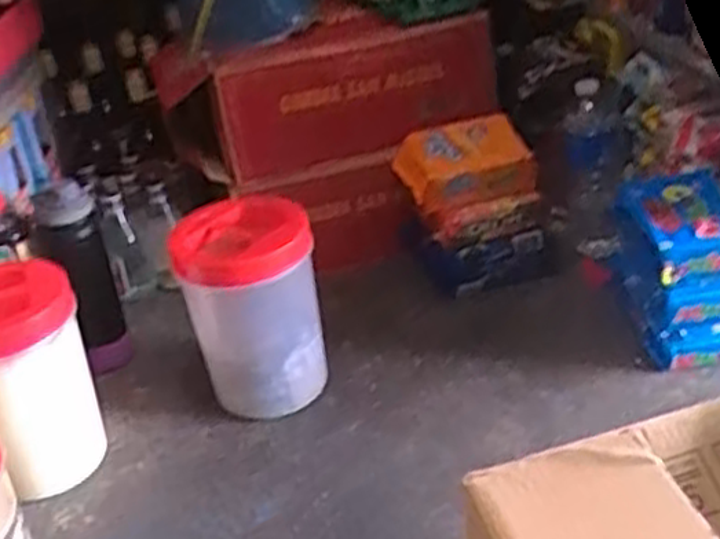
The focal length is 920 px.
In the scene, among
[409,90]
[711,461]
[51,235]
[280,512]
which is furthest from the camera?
[409,90]

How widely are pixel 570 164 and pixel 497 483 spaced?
703mm

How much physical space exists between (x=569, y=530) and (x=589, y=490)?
0.036 meters

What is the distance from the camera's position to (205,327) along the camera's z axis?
3.415 feet

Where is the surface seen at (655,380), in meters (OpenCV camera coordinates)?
(0.361, 0.135, 1.109)

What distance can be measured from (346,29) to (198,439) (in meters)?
0.540

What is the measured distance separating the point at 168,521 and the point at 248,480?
0.322 feet

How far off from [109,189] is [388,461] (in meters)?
0.602

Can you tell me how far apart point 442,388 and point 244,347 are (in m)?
0.258

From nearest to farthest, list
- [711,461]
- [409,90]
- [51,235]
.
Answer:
[711,461], [51,235], [409,90]

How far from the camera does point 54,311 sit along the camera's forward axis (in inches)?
37.57

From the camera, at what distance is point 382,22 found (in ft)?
3.933

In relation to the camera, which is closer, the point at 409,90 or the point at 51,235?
the point at 51,235

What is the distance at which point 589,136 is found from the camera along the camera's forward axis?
123.2cm

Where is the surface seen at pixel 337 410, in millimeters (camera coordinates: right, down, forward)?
(-27, 175, 1142)

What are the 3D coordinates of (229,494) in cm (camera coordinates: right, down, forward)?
(-14.4, 24.8, 101.8)

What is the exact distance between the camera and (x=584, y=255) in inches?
52.17

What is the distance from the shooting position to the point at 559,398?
1.114m

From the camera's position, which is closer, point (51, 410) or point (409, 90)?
point (51, 410)

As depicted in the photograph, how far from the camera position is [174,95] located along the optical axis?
1.142 m

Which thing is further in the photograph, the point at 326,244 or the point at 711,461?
the point at 326,244

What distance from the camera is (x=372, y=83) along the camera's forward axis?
1219 mm

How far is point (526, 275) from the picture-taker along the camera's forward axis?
1308mm
